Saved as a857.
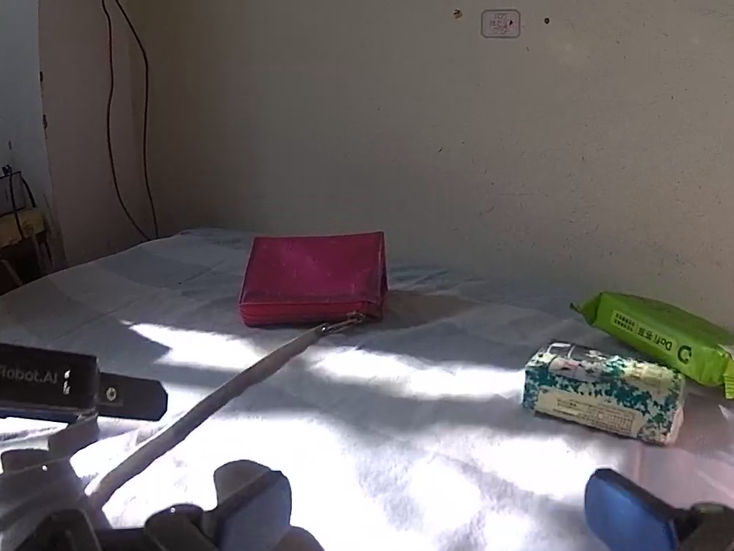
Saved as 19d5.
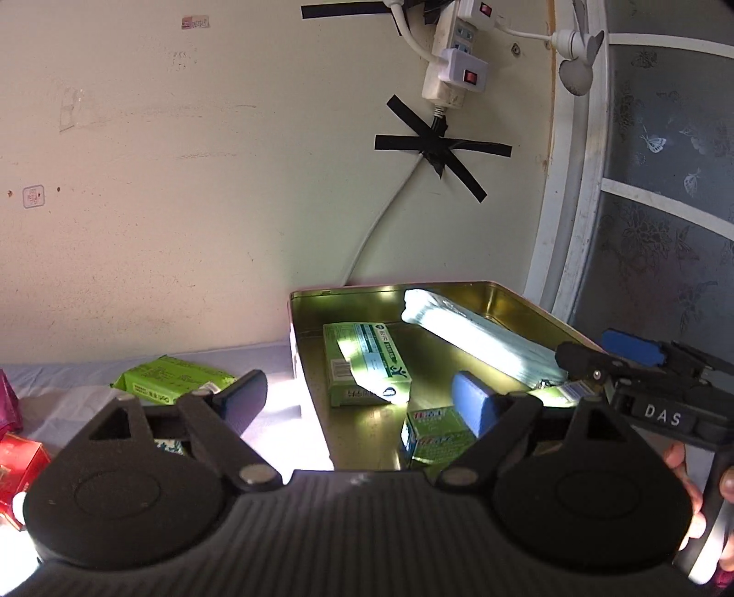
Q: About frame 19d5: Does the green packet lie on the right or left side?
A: Left
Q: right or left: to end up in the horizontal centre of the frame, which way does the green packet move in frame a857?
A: Left
